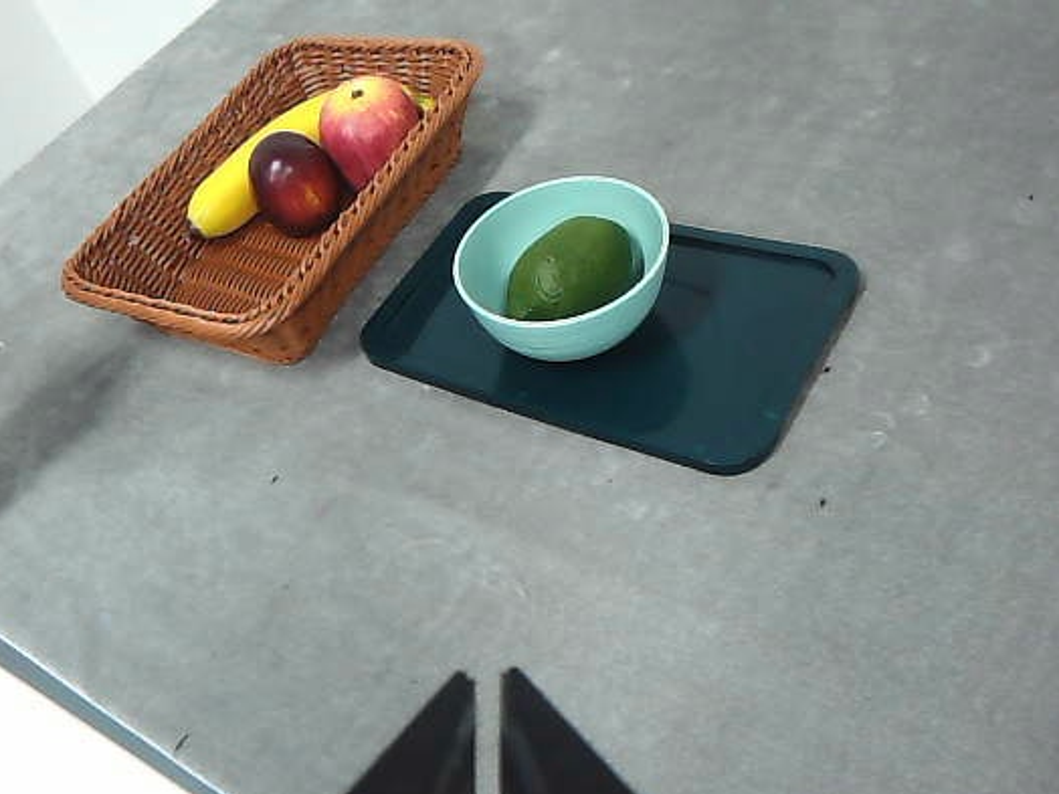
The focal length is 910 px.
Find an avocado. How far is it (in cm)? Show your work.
Pixel: (576, 267)
Edge pixels: (508, 292), (632, 243)
Span in pixels = √((632 − 508)² + (292 − 243)²) = 133 px
Real span ≈ 7.2 cm
Distance = focal length × real span ÷ span in pixels = 910 × 7.2 ÷ 133 = 49.3 cm
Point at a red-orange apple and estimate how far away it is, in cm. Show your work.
Pixel: (370, 112)
Edge pixels: (332, 154), (402, 84)
Span in pixels = √((402 − 332)² + (154 − 84)²) = 99 px
Real span ≈ 6.6 cm
Distance = focal length × real span ÷ span in pixels = 910 × 6.6 ÷ 99 = 60.7 cm
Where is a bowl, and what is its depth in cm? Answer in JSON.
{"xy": [496, 241], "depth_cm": 52.9}
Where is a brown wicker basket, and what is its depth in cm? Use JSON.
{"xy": [136, 277], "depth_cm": 62.8}
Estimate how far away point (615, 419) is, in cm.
48.9
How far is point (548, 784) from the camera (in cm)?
8.9
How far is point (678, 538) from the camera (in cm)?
44.2
